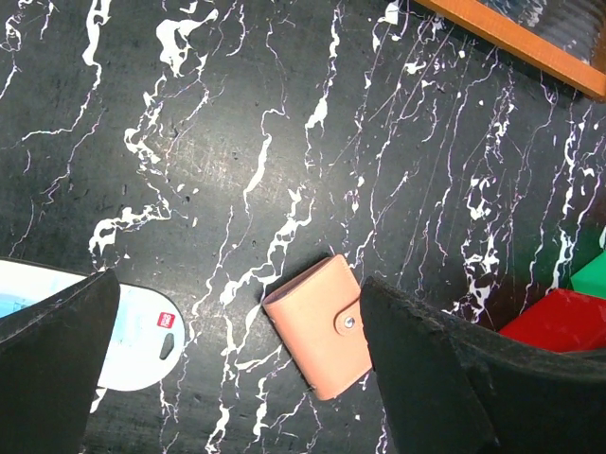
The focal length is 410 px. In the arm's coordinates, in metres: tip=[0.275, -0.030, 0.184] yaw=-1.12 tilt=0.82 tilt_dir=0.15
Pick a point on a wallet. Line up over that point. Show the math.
Wallet: at (312, 306)
Going straight down, the gripper lands at: (171, 232)
Gap right in the picture ≈ 0.109 m
Gap up in the picture ≈ -0.062 m
Picture right, in the arm's axes = (cos(yaw), sin(yaw)) = (cos(-1.12), sin(-1.12)) = (0.436, -0.900)
Picture up, in the arm's axes = (-sin(yaw), cos(yaw)) = (0.900, 0.436)
Move = gap right × picture right + gap up × picture up = 0.109 × (0.436, -0.900) + (-0.062) × (0.900, 0.436) = (-0.008, -0.125) m
New position = tip + move = (0.275, -0.030) + (-0.008, -0.125) = (0.267, -0.155) m
Distance to move = √((-0.008)² + (-0.125)²) = 0.125 m
Lined up before moving (within 0.02 m)? 0.125 ≥ 0.02, so no
